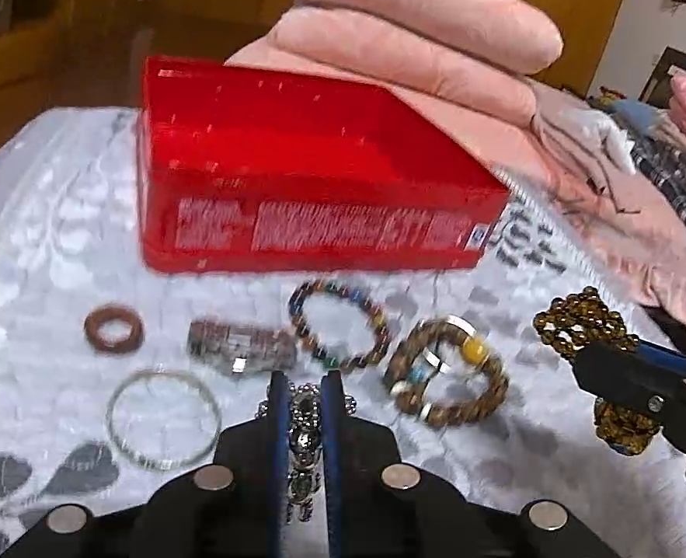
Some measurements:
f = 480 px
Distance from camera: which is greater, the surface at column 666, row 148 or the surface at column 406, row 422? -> The surface at column 666, row 148
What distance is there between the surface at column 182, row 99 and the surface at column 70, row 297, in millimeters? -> 255 mm
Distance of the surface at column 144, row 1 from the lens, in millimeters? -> 3067 mm
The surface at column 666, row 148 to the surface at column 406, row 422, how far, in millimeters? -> 1311 mm
